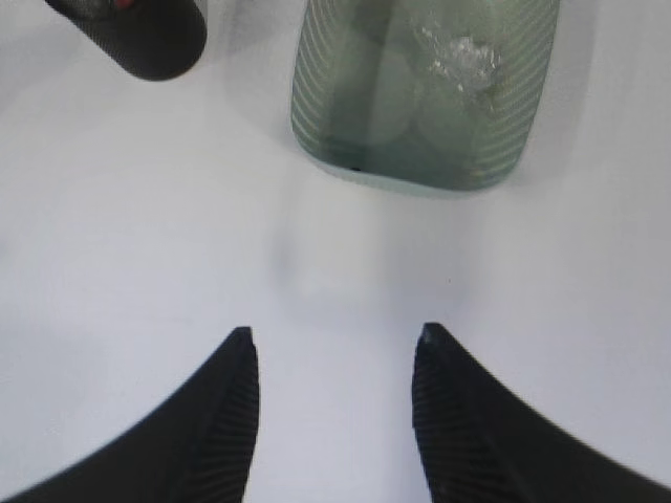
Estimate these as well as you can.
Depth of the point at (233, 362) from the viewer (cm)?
Its depth is about 9.8 cm.

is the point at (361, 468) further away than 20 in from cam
no

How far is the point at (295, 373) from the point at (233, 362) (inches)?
It's about 12.2 in.

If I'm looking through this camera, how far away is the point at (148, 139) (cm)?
41.8 cm from the camera.

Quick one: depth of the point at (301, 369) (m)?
0.395 m or so.

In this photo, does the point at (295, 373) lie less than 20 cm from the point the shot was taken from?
no

